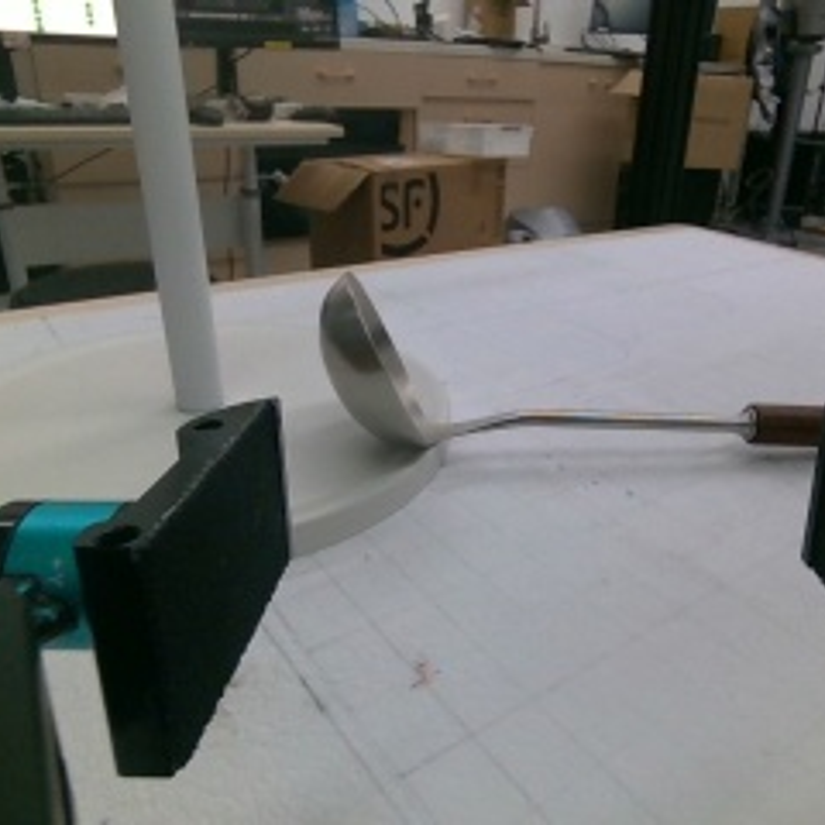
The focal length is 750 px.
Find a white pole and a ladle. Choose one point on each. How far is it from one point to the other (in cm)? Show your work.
White pole: at (170, 207), depth ≈ 27.3 cm
Ladle: at (393, 369), depth ≈ 26.9 cm
Gap in the image plane ≈ 10.2 cm
Depth gap = 27.3 − 26.9 = 0.4 cm
Straight-line distance = √(gap in the image plane² + depth gap²) = √(10.2² + 0.4²) = 10.2 cm
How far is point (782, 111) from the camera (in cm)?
338.7
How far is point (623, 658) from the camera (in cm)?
20.8
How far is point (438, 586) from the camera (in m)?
0.232
